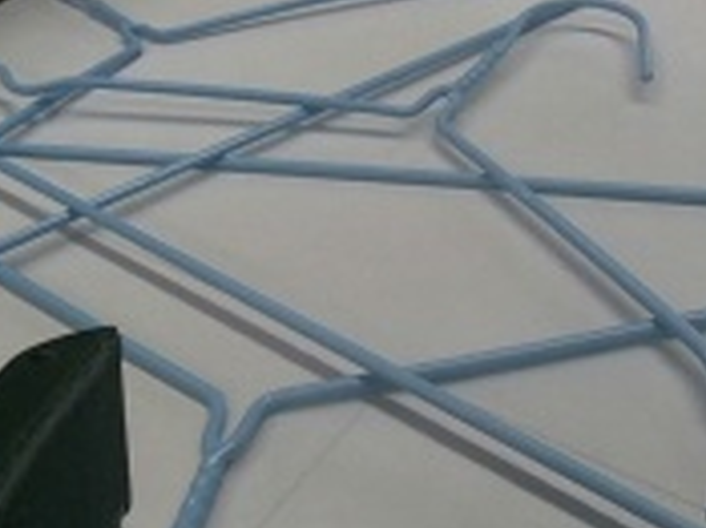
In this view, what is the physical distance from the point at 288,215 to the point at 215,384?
0.071 metres

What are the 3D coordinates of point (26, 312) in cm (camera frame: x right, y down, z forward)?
(-9.6, 1.4, 25.5)

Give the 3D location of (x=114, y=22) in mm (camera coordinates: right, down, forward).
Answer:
(-103, -104, 389)

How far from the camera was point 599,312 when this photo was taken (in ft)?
0.775

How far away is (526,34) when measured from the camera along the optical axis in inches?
13.95

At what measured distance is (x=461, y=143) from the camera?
294 millimetres

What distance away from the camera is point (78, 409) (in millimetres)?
82

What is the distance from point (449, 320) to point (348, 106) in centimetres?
11.1

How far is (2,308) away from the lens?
257 mm

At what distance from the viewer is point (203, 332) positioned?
242 millimetres

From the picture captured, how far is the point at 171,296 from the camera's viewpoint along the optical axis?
0.255m

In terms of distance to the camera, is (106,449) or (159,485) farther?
(159,485)

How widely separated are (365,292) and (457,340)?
0.032 metres

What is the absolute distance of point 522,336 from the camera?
9.13 inches

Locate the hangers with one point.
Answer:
[377,159]

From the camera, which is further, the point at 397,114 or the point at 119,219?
the point at 397,114

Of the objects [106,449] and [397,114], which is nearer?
[106,449]

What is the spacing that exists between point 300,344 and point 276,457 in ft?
0.123
